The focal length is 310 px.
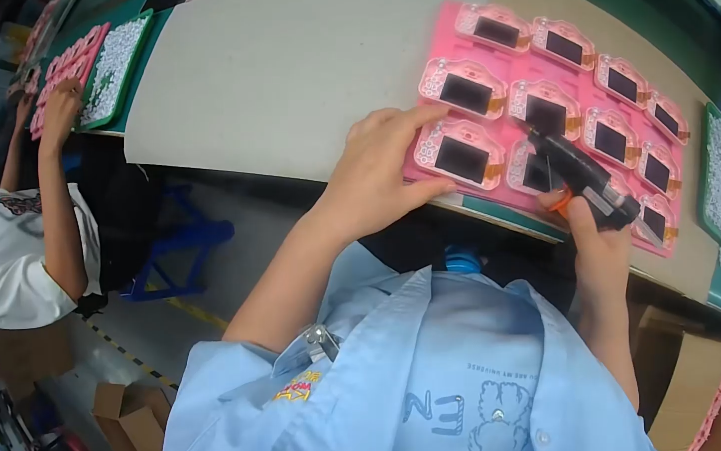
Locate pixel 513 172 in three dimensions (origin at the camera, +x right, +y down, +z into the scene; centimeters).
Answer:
(14.4, -5.3, 26.4)

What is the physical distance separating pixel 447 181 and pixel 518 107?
112 millimetres

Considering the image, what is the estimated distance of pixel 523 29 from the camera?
25.8 cm

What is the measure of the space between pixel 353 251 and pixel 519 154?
10.99 inches

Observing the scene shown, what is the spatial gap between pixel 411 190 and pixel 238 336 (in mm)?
236

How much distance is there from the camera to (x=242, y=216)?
1115mm

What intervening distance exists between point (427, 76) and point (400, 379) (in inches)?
10.45

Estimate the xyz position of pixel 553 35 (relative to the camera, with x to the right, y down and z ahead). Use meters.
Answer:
(0.213, -0.233, 0.254)

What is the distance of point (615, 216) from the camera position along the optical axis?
17.5 cm

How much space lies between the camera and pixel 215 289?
47.14 inches

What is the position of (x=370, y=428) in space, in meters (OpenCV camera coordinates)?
(0.002, 0.104, 0.133)

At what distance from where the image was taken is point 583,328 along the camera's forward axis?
24.2cm

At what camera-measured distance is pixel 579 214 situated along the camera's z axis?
0.632ft

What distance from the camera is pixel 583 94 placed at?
0.838 ft

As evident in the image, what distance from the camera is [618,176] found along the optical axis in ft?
0.79

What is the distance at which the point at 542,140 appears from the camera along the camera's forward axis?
207 mm
